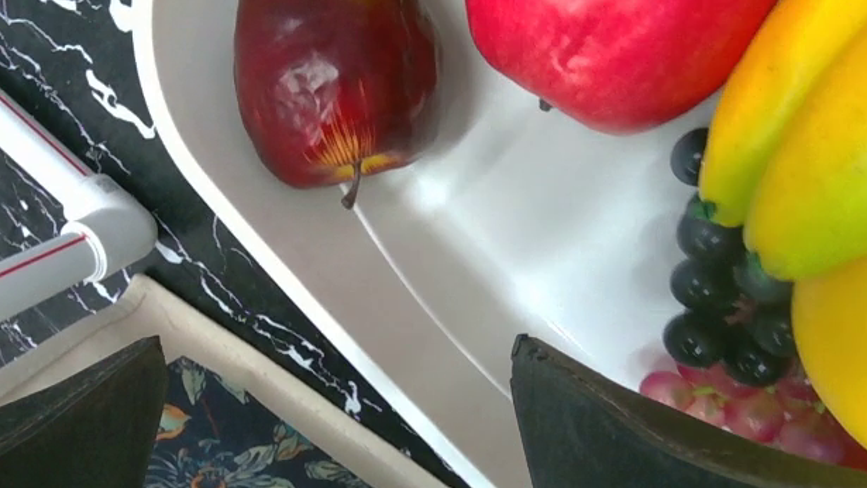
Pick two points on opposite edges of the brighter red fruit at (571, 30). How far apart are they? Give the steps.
Real size: about 6.8 cm
Edges: (470, 30), (756, 30)
Size in the image = 756 - 470 = 286 px
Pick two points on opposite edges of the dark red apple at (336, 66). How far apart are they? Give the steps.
Real size: about 6.7 cm
Edges: (234, 66), (439, 66)
Size in the image = 439 - 234 = 205 px
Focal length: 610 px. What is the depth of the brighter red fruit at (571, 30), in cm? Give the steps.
Depth = focal length * real size / size in the image = 610 * 6.8 / 286 = 14.5 cm
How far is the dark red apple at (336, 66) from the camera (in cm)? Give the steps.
Depth = focal length * real size / size in the image = 610 * 6.7 / 205 = 19.9 cm
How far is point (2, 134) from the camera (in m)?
0.342
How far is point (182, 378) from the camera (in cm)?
33.8
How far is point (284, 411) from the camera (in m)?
0.342
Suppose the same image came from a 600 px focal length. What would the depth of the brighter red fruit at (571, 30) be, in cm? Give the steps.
Depth = focal length * real size / size in the image = 600 * 6.8 / 286 = 14.3 cm
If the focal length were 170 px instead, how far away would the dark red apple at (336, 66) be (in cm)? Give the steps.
Depth = focal length * real size / size in the image = 170 * 6.7 / 205 = 5.6 cm
